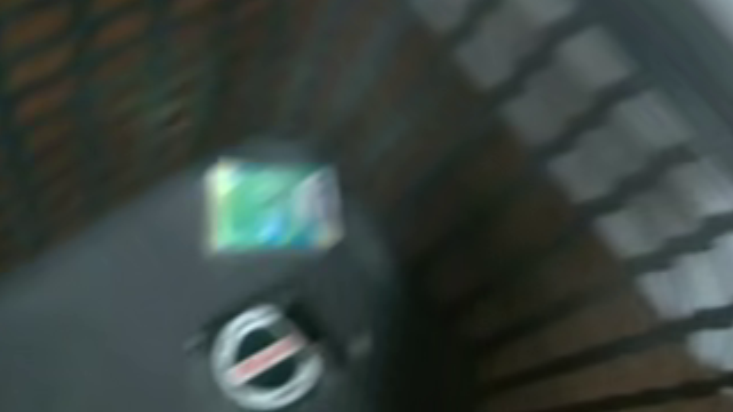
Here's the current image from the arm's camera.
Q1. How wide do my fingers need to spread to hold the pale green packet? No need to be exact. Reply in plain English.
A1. It measures about 2 in.

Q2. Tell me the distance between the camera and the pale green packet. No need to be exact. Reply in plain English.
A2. About 17 in.

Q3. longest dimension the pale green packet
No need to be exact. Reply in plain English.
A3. Roughly 3 in.

